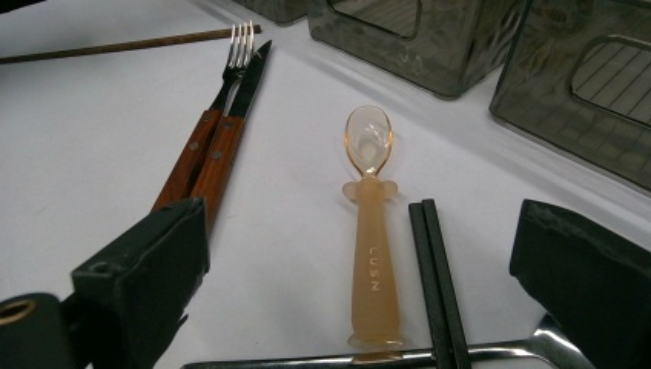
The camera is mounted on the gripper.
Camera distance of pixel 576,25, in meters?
0.145
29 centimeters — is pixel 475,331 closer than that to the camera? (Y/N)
Y
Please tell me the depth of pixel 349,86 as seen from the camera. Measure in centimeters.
24.0
